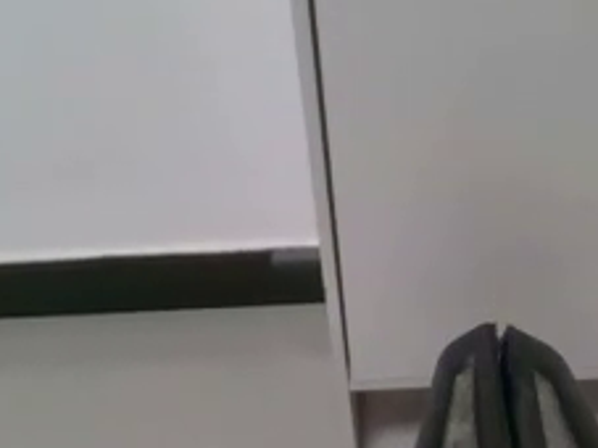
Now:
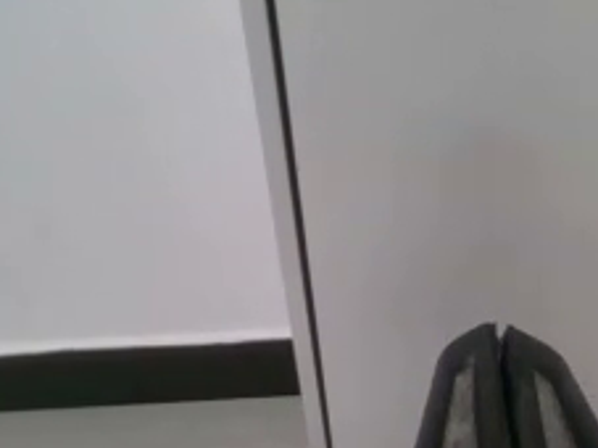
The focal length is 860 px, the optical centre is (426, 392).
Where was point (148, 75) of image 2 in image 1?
out of view
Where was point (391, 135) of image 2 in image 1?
[397, 0]
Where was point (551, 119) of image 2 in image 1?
out of view
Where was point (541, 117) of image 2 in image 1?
out of view
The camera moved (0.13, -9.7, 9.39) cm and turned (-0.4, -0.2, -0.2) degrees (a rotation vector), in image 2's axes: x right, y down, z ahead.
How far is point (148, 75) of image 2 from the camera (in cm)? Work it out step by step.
Same point in image 1: out of view, so can't triangulate
Depth by eye ≈ 53.6 cm
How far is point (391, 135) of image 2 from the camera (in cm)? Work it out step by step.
Same point in image 1: (397, 0)
Lens distortion: small
With the camera's turn undone = (397, 0) rotated by (0.4, 0.2, 0.2) degrees = (401, -7)
Disparity in y = -7 - 135 = -142 px
Pixels from centre = -7 - 392 = -399 px
Depth = (focal length × move down - pixels from centre × move ahead) / disparity = (860 × (-9.7) - (-399) × 9.39) / (-142) = (-8342 - (-3746.61)) / (-142) = -4595.39 / (-142) = 32.4 cm
